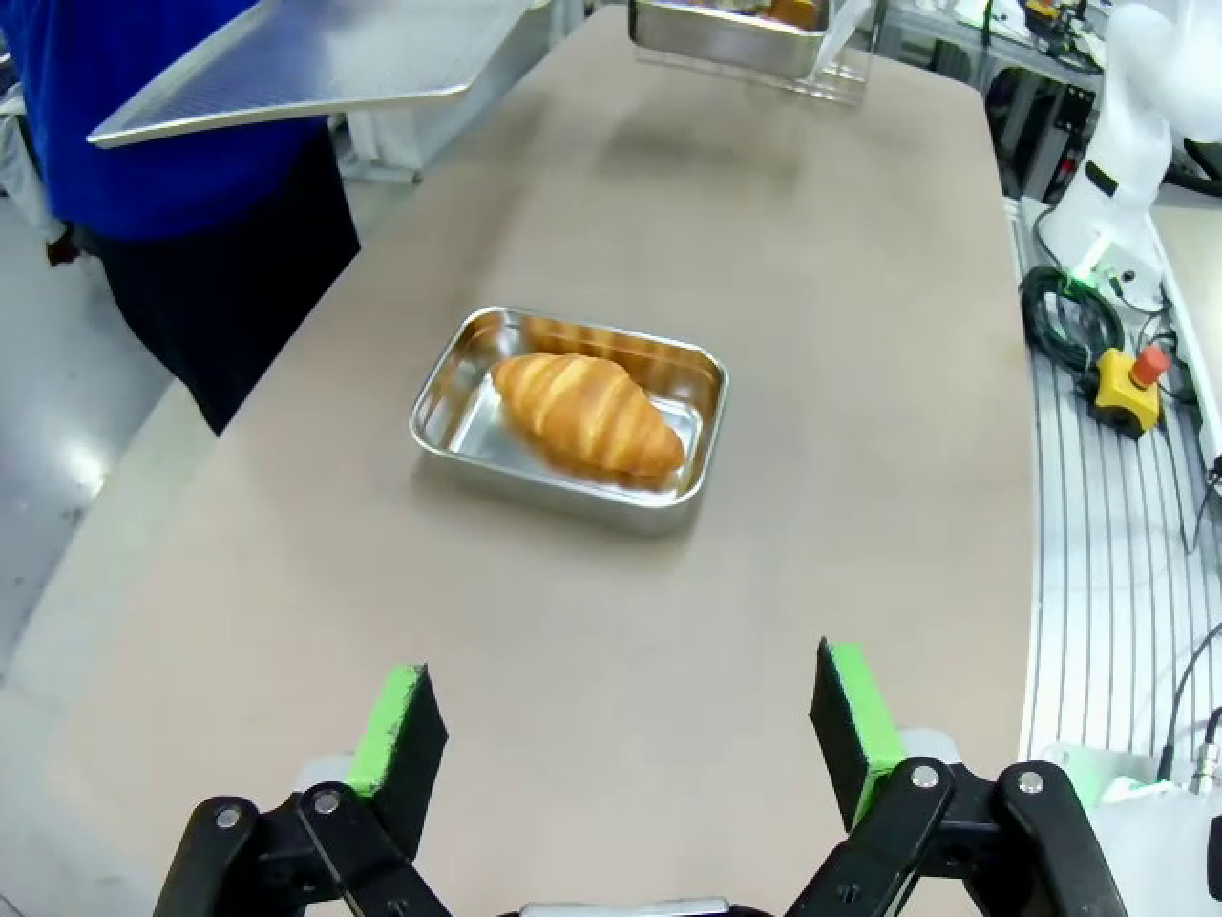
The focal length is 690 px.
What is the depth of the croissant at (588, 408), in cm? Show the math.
True size ≈ 13.1 cm
Edges: (493, 377), (676, 438)
Size in pixels = √((676 - 493)² + (438 - 377)²) = 193 px
Distance from the camera = focal length × true size / size in pixels = 690 × 13.1 / 193 = 46.8 cm
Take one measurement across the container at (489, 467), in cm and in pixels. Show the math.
True size ≈ 12.7 cm
Edges: (545, 504), (589, 324)
Size in pixels = √((589 - 545)² + (504 - 324)²) = 185 px
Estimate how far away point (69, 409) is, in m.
1.613
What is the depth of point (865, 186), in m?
0.660
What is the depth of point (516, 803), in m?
0.346
